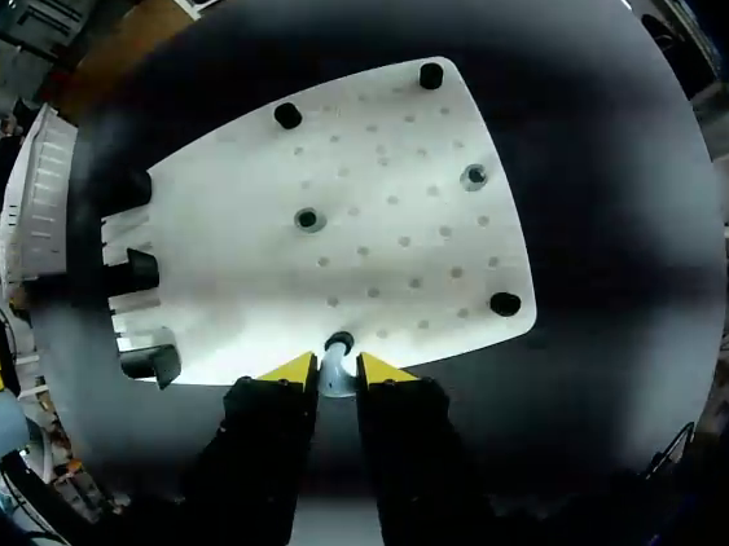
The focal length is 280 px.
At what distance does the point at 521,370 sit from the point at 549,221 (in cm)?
8.2

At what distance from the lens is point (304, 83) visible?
13.5 centimetres

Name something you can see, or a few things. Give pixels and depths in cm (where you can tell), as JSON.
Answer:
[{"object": "small pale earbud", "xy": [334, 373], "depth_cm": 9.3}, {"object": "dark peg", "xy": [339, 338]}, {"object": "stands", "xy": [141, 268], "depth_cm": 12.1}, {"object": "case", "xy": [238, 267], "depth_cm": 13.8}]

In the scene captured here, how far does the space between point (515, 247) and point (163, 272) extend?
0.208 metres

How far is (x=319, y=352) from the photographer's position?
0.134 metres

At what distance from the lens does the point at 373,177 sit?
0.417ft

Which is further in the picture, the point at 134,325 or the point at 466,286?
the point at 134,325

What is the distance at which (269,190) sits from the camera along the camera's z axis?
13.4cm

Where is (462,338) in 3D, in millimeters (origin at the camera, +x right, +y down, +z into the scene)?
(48, 32, 125)

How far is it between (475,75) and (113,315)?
320 millimetres

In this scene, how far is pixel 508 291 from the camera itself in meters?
0.121

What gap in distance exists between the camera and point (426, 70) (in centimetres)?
11.0

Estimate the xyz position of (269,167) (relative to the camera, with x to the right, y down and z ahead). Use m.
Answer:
(-0.050, -0.057, 0.133)

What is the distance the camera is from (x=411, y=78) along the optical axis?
0.122m

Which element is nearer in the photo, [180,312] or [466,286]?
[466,286]

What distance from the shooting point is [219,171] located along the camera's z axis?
0.451 ft

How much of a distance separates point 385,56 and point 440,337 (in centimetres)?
16.3
